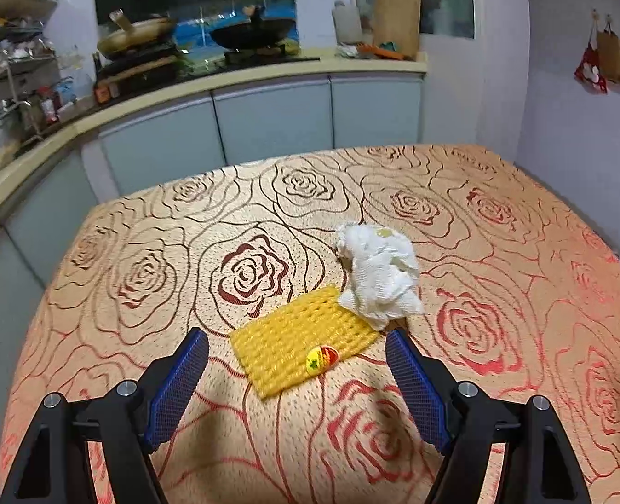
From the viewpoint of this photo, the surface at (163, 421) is 2.5 in away.
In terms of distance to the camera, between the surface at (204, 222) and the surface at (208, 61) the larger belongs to the surface at (208, 61).
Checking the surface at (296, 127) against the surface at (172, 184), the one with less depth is the surface at (172, 184).
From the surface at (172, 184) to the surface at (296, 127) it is 23.4 in.
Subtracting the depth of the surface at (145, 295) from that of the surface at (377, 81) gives 24.1 in.
